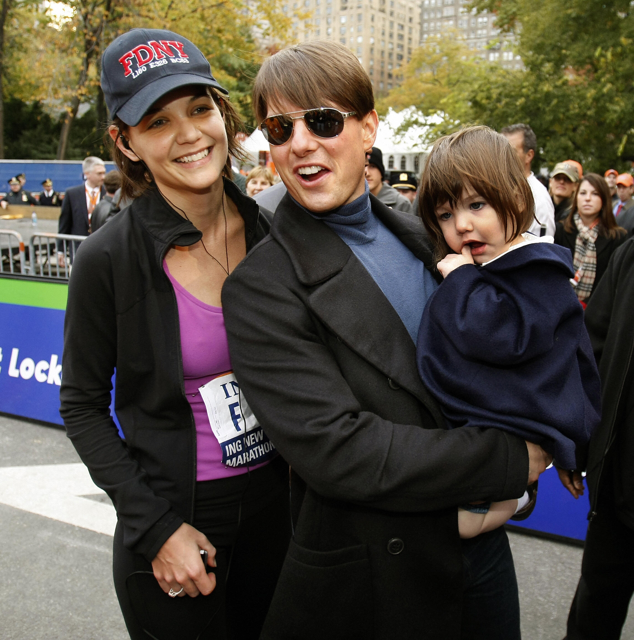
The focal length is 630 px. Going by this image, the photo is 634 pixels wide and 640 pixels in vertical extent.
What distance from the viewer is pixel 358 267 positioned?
5.34 ft

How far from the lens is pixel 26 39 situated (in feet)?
84.7

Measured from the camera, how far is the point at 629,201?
35.4 ft

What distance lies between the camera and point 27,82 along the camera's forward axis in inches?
1087

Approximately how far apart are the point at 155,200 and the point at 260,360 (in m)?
0.68

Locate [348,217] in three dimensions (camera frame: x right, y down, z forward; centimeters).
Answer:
(9, -28, 170)

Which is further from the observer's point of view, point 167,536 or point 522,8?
point 522,8

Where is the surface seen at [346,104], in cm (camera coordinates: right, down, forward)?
(8, -57, 164)

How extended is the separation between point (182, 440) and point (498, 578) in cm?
98

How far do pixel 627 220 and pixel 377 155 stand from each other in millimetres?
2899

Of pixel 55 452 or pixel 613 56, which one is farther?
pixel 613 56

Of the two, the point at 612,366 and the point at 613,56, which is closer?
the point at 612,366

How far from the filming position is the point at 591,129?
66.4 ft

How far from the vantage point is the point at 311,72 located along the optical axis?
160 cm

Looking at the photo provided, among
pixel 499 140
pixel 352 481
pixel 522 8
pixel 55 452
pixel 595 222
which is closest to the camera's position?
pixel 352 481

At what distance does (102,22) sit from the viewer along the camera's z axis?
18281 mm

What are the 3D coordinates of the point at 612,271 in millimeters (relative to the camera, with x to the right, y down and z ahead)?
(1185, -196, 2508)

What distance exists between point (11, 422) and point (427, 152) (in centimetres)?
455

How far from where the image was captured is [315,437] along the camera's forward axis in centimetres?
142

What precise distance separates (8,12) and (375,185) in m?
22.6

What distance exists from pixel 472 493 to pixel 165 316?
3.11 ft

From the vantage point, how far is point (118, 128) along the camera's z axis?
185cm

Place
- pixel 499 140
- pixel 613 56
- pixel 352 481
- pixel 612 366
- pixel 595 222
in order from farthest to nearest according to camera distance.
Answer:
pixel 613 56
pixel 595 222
pixel 612 366
pixel 499 140
pixel 352 481
